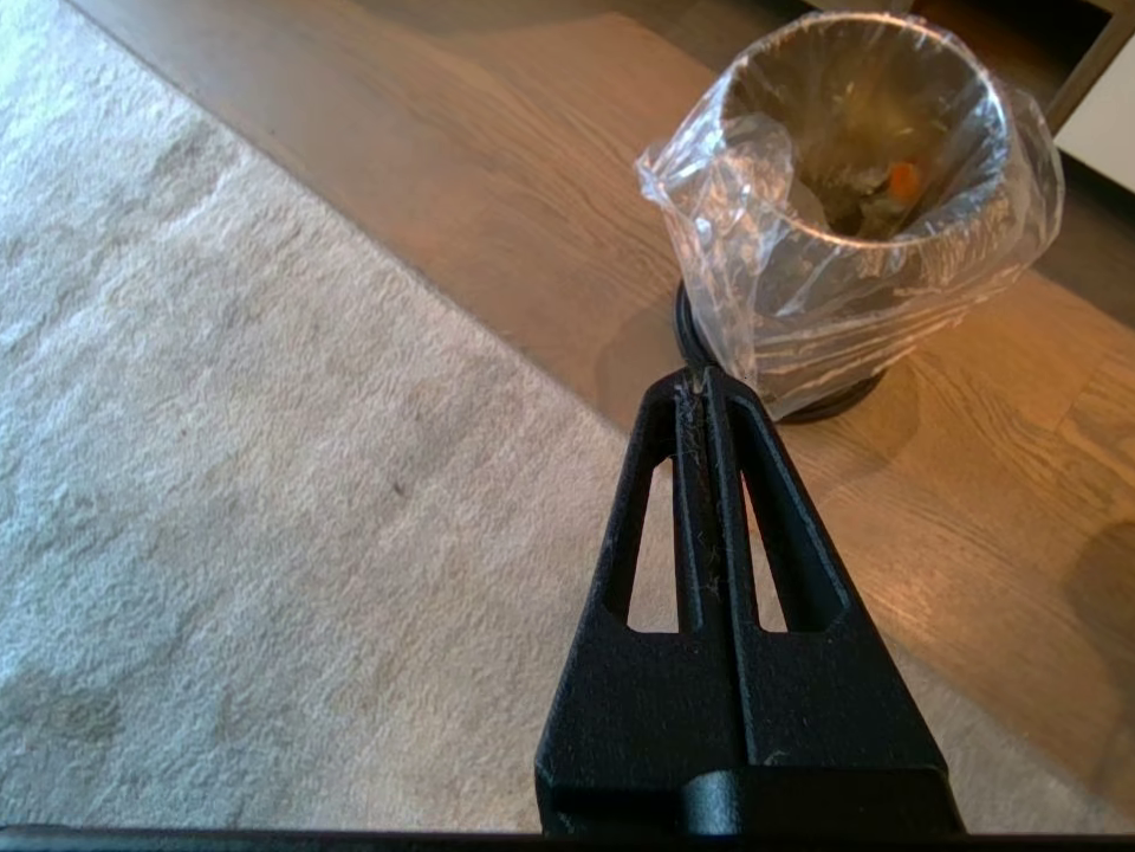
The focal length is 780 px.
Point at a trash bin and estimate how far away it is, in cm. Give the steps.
Position in the image: (856, 308)
Endpoints: (691, 307), (996, 78)
Span in pixels = √((996 - 691)² + (307 - 78)²) = 381 px
Actual span ≈ 26.9 cm
Depth = focal length × actual span / span in pixels = 780 × 26.9 / 381 = 55.1 cm
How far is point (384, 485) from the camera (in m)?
0.769
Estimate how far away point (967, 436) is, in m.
0.785
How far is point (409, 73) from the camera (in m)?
0.943
